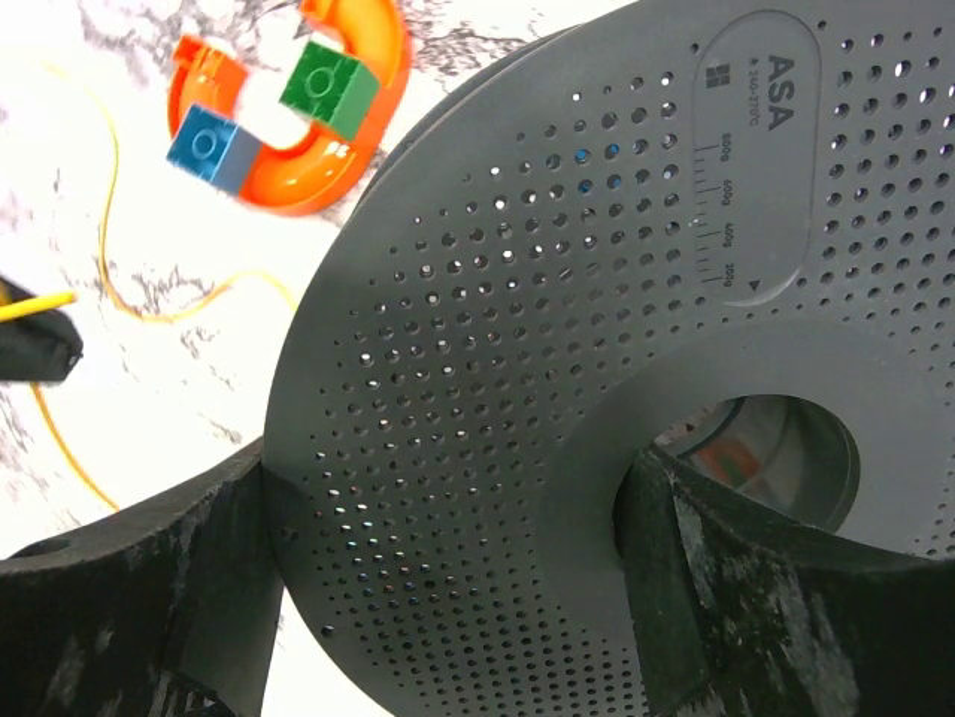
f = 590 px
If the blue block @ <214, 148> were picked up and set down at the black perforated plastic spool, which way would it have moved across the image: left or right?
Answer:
Right
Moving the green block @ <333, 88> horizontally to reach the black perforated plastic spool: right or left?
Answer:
Right
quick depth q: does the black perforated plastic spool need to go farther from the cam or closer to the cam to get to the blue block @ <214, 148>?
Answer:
Farther
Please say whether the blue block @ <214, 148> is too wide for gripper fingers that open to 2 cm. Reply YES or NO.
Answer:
YES
